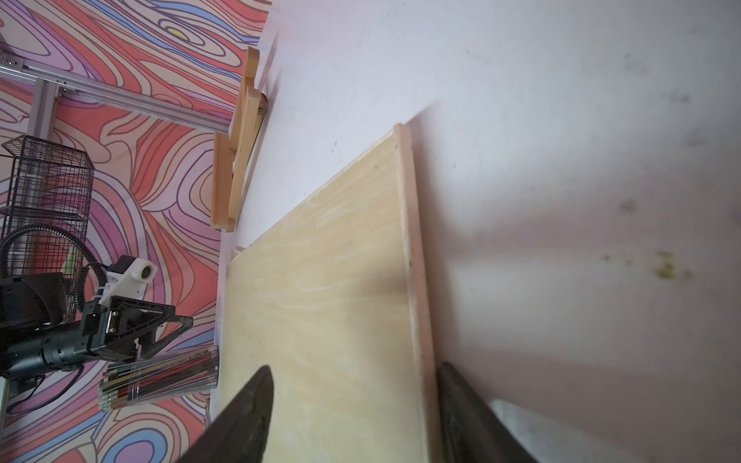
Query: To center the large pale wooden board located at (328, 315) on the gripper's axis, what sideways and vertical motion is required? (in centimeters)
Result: 1.8 centimeters left; 2.0 centimeters down
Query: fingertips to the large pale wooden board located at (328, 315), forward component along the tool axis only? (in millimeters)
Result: 52 millimeters
